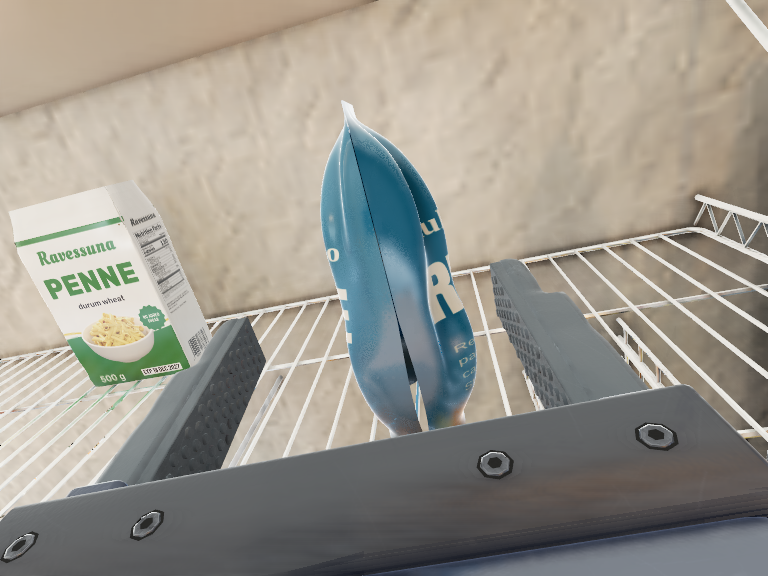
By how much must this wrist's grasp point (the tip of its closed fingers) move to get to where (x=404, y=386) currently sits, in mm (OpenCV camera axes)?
(16, 46, 90)

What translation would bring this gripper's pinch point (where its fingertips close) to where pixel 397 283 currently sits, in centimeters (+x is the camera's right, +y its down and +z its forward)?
(1.1, -1.2, 6.8)

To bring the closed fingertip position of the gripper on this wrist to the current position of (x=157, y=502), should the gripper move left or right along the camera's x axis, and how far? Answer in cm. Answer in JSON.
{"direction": "left", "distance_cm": 3.0}

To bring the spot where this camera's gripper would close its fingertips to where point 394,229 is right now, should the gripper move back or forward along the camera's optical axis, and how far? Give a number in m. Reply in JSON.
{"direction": "forward", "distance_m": 0.060}

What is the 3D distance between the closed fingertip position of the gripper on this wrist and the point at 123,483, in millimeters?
89

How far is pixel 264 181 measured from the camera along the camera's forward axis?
1.679 feet

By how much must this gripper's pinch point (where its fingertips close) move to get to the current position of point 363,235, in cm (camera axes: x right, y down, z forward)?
(-0.6, -3.5, 5.9)

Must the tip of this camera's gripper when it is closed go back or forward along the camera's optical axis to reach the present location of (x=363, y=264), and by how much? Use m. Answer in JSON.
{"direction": "forward", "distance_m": 0.066}

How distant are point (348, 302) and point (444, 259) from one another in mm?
59

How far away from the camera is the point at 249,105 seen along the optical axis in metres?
0.481

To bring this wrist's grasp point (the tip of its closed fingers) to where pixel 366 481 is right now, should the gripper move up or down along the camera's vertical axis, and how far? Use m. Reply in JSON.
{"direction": "down", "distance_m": 0.017}

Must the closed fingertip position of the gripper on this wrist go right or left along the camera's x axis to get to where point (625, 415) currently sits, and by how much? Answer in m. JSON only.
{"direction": "right", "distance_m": 0.038}

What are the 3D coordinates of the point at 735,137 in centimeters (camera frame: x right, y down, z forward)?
(36.2, -15.5, 44.9)

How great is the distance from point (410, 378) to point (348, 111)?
0.198 metres

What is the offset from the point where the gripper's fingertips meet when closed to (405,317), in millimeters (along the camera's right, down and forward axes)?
(16, 6, 75)

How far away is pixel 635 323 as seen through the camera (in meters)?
0.536

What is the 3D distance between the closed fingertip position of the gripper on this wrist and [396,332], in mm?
80

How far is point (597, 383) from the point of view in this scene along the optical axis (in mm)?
84

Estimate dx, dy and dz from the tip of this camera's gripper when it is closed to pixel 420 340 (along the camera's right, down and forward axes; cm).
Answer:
(2.4, 1.9, 8.1)

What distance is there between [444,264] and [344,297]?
5.9cm
